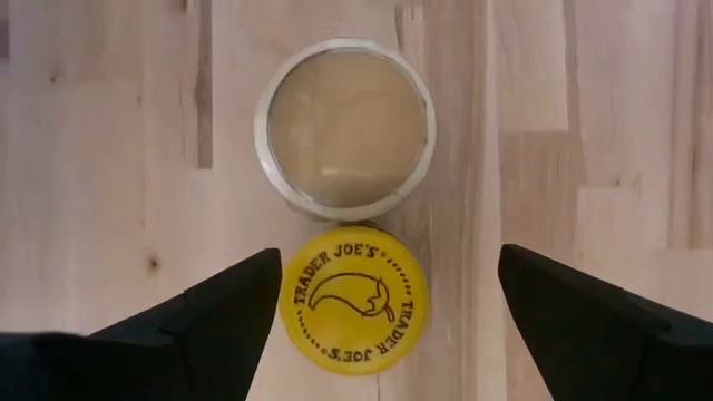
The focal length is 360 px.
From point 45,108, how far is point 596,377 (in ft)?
1.011

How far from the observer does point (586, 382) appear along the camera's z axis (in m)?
0.071

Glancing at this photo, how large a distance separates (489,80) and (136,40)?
22.5 centimetres

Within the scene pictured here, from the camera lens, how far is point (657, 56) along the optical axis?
0.730 ft

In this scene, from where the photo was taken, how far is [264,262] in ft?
0.323

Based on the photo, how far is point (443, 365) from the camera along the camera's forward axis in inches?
8.65

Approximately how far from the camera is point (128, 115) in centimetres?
22.7

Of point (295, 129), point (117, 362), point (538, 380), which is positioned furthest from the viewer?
point (538, 380)

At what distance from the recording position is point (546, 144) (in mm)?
222

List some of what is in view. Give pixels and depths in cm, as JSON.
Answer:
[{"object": "tan jar", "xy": [347, 125], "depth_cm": 11.5}, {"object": "yellow jar", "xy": [353, 297], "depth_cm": 11.2}]

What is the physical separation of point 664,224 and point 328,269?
0.737ft

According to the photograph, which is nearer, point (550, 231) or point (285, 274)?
point (285, 274)

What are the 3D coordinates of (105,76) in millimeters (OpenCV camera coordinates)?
(-162, -82, 228)

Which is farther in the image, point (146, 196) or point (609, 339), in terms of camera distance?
point (146, 196)

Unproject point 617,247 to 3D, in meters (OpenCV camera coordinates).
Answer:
(0.159, 0.027, 0.220)

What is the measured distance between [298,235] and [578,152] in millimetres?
181

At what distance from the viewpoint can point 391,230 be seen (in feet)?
0.730

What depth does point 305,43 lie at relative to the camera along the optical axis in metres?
0.226
